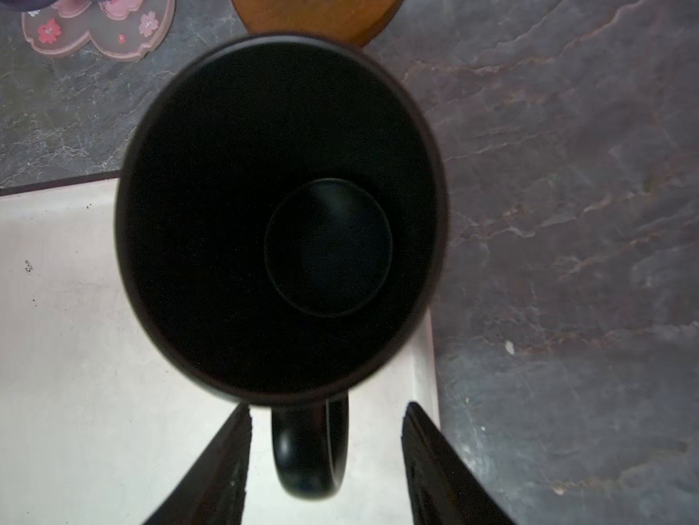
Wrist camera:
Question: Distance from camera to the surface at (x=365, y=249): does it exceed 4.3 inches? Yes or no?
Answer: yes

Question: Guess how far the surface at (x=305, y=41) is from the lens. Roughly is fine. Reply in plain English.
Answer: The estimated depth of the surface at (x=305, y=41) from the camera is 3 inches.

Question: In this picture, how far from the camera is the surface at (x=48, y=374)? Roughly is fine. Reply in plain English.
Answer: The image puts the surface at (x=48, y=374) at a depth of 7 inches.

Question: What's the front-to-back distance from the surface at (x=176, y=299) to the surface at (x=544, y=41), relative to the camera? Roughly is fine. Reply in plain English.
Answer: The front-to-back separation from the surface at (x=176, y=299) back to the surface at (x=544, y=41) is 3 inches.

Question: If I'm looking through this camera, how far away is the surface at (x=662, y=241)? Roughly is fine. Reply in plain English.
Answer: The z-distance from the camera to the surface at (x=662, y=241) is 6 inches.

